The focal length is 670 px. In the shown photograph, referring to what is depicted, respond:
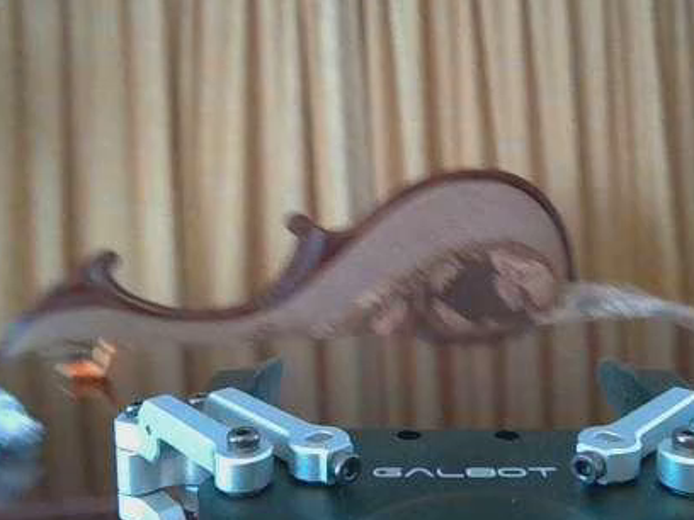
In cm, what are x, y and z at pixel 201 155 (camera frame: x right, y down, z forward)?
(-53.5, -39.2, 251.2)

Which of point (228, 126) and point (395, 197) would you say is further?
point (228, 126)

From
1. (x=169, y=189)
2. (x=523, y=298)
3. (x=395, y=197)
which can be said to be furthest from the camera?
(x=169, y=189)

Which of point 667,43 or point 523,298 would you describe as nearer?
point 523,298

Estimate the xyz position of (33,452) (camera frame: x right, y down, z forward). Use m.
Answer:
(-0.205, 0.126, 0.464)

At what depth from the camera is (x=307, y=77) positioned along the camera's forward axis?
8.064ft

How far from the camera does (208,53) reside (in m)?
2.481

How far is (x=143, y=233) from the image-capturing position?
251.2 cm

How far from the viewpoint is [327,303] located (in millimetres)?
1922

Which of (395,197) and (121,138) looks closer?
(395,197)

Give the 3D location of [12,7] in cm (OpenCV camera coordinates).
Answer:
(-120.4, -91.7, 245.8)

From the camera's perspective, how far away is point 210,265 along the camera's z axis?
2525mm

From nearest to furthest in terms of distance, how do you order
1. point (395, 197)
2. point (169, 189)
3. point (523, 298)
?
1. point (523, 298)
2. point (395, 197)
3. point (169, 189)

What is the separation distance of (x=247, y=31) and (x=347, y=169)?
639mm

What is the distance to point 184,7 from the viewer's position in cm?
246.2

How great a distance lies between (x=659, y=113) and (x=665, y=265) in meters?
0.593

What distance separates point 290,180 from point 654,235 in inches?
55.21

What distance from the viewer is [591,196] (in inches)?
98.68

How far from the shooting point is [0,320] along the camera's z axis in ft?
8.252

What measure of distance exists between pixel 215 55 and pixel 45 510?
231.1cm

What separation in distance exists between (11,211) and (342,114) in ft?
4.084

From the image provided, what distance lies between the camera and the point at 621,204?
2.513 m

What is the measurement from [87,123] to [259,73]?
2.121 ft
